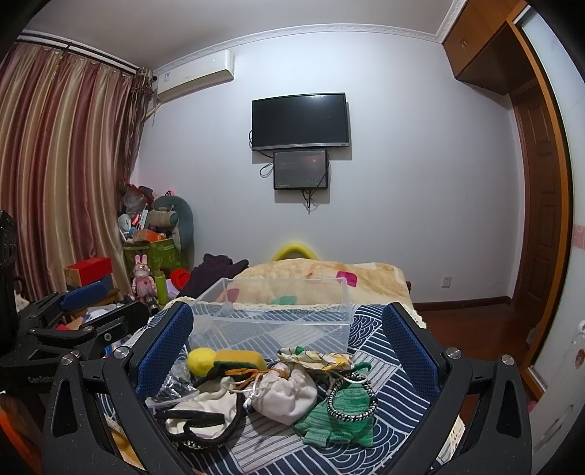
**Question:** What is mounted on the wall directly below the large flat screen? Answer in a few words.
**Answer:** A smaller dark panel

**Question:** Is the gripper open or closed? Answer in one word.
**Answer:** Open

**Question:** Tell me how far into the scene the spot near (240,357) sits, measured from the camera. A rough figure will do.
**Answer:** I'd estimate 10 inches.

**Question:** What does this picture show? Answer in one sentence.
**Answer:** A black and blue robot gripper reaches over a striped cloth holding an empty clear bin and a pile of mixed items, in a room with striped curtains, a wall-mounted screen and a wooden door.

